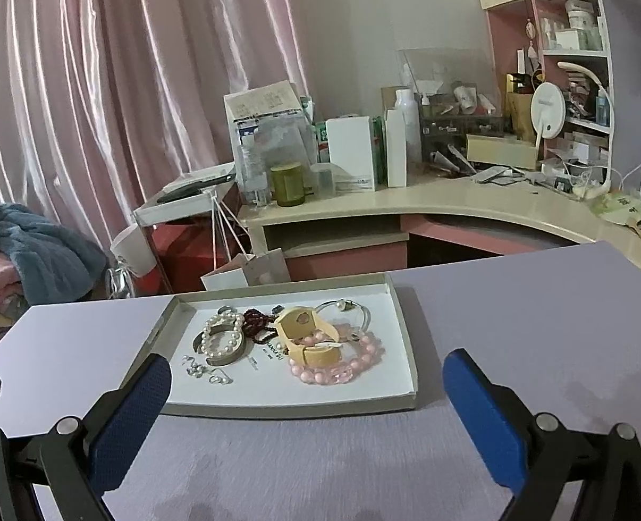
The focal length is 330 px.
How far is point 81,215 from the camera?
40.77 inches

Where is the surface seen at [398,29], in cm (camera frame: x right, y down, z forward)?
(27.2, -78.2, 89.1)

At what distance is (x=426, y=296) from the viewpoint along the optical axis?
0.403m

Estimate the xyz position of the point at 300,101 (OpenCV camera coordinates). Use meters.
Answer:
(-0.053, -0.444, 0.839)

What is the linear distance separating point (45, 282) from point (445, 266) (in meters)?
1.117

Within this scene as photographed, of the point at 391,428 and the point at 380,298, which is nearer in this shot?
the point at 391,428

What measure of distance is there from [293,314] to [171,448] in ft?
0.629

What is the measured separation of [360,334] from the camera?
1.138ft

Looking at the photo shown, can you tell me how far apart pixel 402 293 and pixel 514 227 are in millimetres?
442

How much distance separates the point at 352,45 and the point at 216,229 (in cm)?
75.3

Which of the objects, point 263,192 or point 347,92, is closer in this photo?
point 263,192

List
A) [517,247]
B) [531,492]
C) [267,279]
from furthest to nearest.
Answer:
[267,279] > [517,247] > [531,492]

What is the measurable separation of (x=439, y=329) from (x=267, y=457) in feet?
0.741

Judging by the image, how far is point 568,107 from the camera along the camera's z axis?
0.645 meters

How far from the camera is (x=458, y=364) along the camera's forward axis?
100 mm

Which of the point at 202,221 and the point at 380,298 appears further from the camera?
the point at 202,221

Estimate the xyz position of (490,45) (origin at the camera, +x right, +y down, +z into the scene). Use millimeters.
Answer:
(641, -792, 903)

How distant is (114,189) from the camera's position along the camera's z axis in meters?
0.990

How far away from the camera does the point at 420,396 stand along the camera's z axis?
27.4 cm

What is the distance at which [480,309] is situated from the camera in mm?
362

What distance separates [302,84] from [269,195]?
0.402 m

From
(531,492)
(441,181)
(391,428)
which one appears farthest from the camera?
(441,181)

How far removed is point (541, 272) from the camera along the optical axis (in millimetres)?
397
